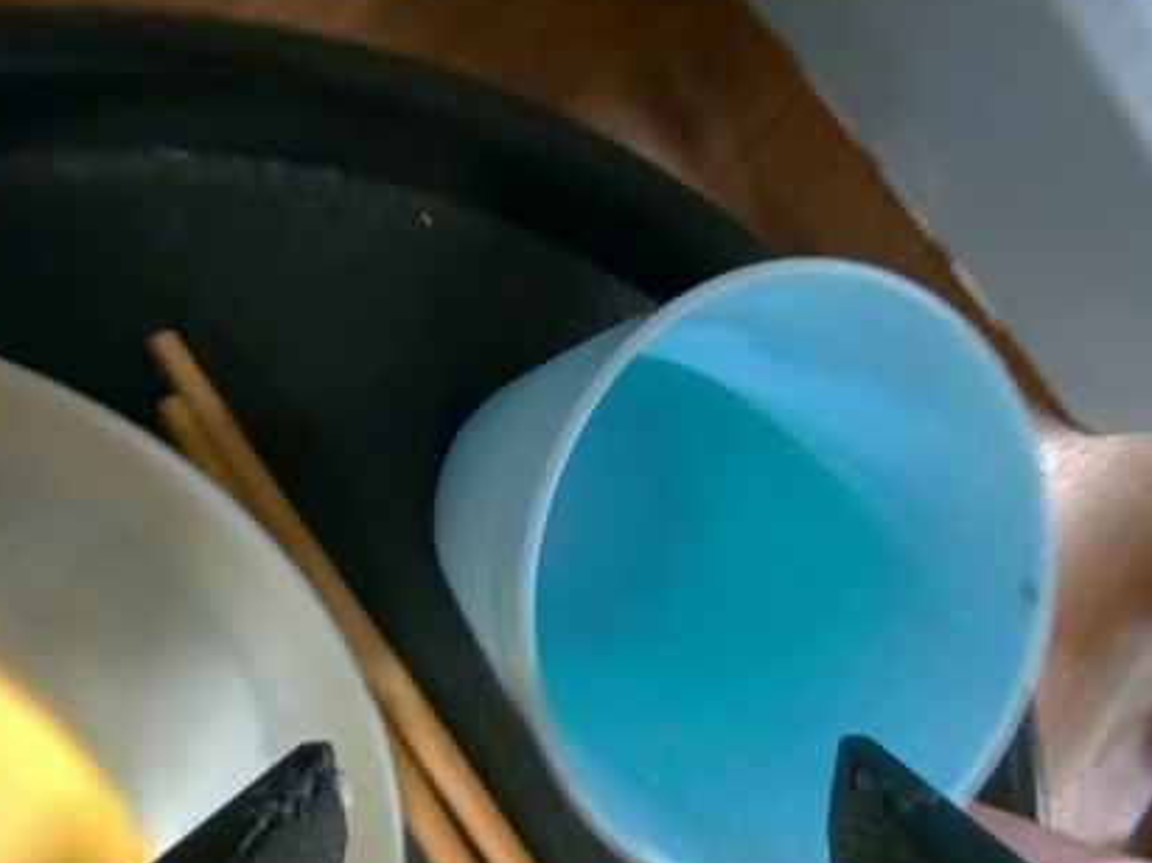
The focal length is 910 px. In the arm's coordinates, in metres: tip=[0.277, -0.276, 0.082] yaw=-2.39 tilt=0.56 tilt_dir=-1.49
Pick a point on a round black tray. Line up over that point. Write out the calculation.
Round black tray: at (40, 186)
Going straight down, the gripper lands at: (562, 768)
Error right in the image ≈ -0.065 m
Error up in the image ≈ 0.078 m
Image right, in the arm's axes = (cos(yaw), sin(yaw)) = (cos(-2.39), sin(-2.39)) = (-0.731, -0.683)
Image up, in the arm's axes = (-sin(yaw), cos(yaw)) = (0.683, -0.731)
Move = error right · image right + error up · image up = -0.065 · (-0.731, -0.683) + 0.078 · (0.683, -0.731) = (0.101, -0.013) m
Target = tip + move = (0.277, -0.276) + (0.101, -0.013) = (0.378, -0.289) m
Distance to move = √(0.101² + (-0.013)²) = 0.102 m
Lined up before the move (within 0.02 m)? 0.102 ≥ 0.02, so no
